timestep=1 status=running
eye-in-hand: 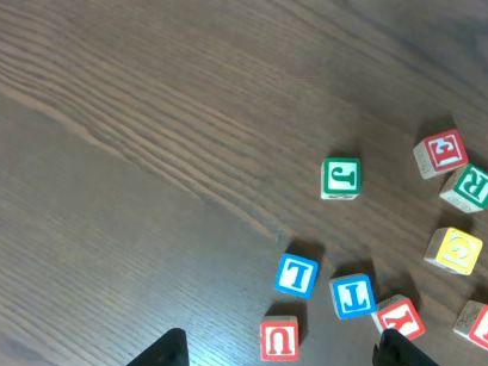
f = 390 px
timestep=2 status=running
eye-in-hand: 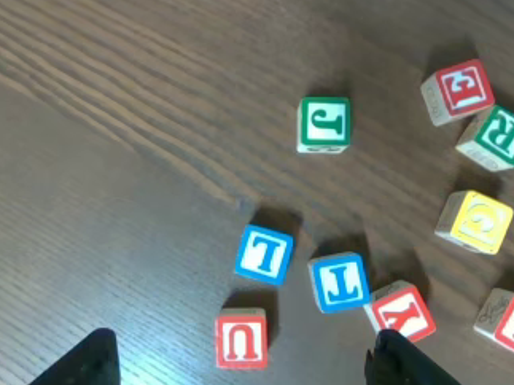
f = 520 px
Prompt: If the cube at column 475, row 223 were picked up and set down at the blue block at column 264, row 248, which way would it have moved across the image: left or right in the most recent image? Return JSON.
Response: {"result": "left"}

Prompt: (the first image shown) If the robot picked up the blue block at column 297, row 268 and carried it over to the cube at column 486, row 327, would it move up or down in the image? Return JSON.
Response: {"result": "down"}

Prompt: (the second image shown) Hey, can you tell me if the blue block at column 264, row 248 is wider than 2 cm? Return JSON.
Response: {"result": true}

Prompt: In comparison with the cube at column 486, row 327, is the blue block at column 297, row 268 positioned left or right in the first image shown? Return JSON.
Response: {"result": "left"}

